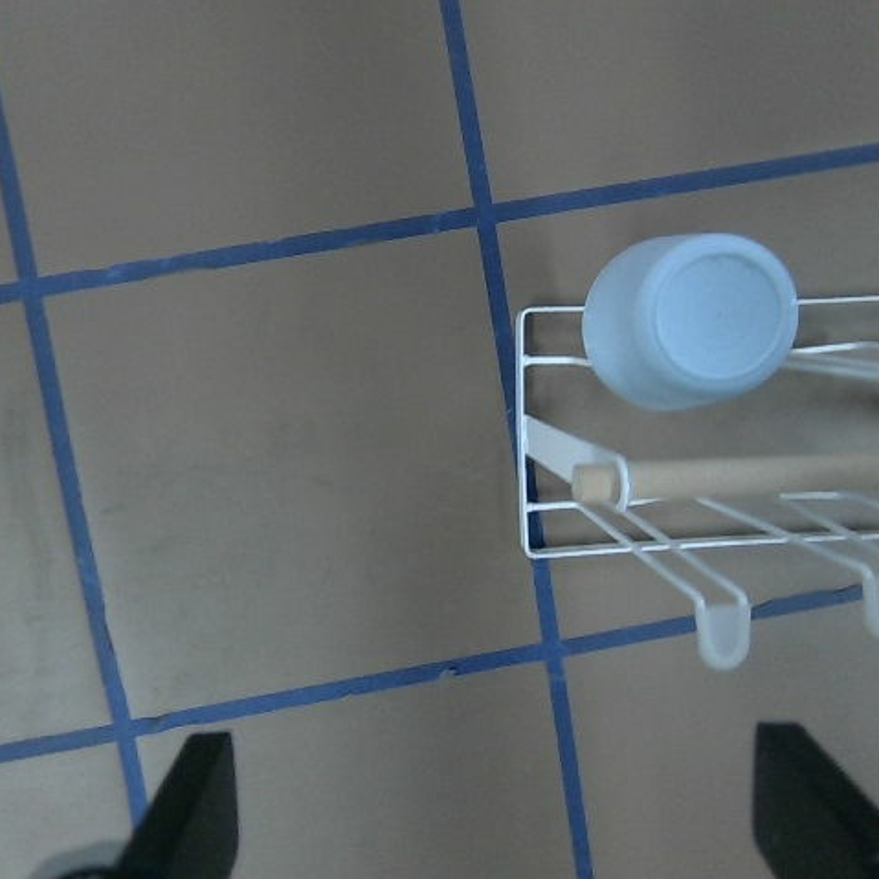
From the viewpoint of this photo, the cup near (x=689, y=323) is 30 centimetres away.
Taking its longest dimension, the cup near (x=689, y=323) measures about 9 centimetres.
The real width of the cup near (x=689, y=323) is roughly 6 centimetres.
